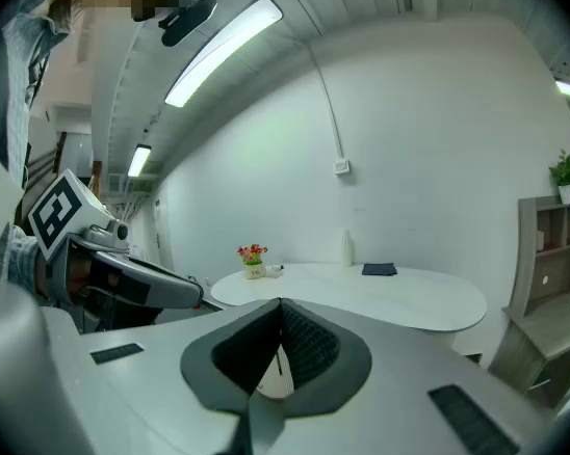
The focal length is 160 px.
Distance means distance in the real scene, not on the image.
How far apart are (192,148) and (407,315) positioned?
257.1 centimetres

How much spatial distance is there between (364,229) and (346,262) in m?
0.215

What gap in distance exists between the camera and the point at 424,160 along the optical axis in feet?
2.069

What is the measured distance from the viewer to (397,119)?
0.673 meters

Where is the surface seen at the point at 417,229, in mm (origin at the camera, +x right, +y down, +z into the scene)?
(690, 7, 684)

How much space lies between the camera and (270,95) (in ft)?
3.661

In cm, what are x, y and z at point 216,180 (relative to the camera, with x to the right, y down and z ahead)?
(-71.7, -50.0, 155.0)

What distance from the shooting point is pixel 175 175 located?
2.188m

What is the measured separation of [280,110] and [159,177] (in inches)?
117.56

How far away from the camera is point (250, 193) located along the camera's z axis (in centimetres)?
129.9

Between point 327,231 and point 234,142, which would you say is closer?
point 327,231

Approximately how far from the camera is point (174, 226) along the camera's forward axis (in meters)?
2.300

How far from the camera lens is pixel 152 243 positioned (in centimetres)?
329.4

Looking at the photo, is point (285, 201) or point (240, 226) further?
point (240, 226)

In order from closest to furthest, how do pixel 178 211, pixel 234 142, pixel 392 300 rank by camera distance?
pixel 392 300 < pixel 234 142 < pixel 178 211

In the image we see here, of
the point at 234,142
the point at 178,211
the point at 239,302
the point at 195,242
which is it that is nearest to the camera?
the point at 239,302

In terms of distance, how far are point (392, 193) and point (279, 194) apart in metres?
0.736

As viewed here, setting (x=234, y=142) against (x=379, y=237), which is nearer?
(x=379, y=237)

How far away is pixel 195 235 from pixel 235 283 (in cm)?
140.9

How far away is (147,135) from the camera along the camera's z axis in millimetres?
1692

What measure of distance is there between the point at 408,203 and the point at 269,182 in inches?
36.37

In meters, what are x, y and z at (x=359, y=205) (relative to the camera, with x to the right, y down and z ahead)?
(0.424, -0.128, 0.849)

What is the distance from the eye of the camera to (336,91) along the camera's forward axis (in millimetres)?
835
